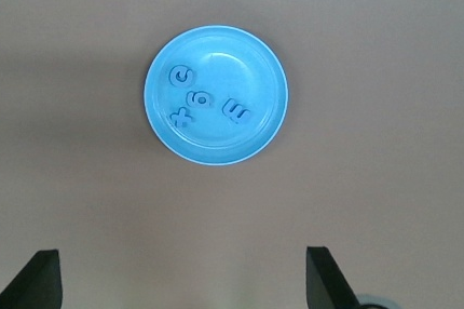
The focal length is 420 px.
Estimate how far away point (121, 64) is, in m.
0.593
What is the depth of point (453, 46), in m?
0.579
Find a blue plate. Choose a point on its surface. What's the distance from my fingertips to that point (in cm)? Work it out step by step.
Where the fingertips would meet: at (183, 255), depth ~ 16.4 cm
Blue plate: at (216, 82), depth ~ 59.3 cm
Ahead = object depth - fingertip depth = 59.3 - 16.4 = 42.9 cm
Right of the fingertips ~ 1.9 cm
Down from the fingertips ~ -8.9 cm
Straight-line distance = sqrt(ahead**2 + right**2 + down**2) = sqrt(42.9**2 + 1.9**2 + (-8.9)**2) = 43.9 cm
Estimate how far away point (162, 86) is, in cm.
59.1
